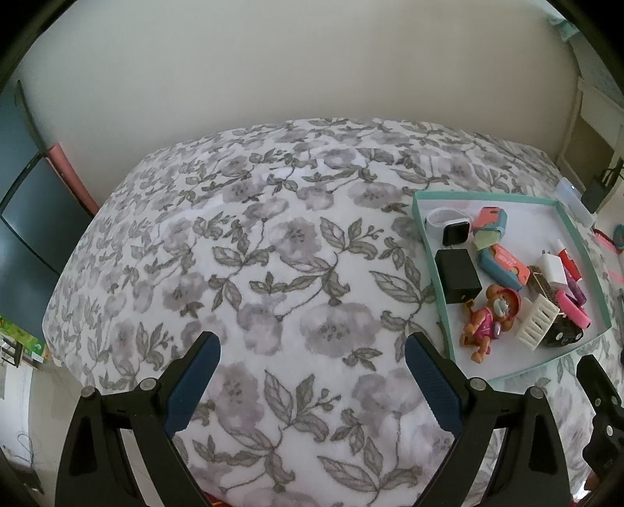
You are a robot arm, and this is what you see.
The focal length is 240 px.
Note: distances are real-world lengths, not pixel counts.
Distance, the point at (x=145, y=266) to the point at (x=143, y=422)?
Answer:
36 cm
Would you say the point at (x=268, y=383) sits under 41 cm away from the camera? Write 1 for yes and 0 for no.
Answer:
1
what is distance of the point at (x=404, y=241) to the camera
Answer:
27 cm
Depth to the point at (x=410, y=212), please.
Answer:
29 cm
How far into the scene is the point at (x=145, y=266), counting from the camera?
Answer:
33 cm
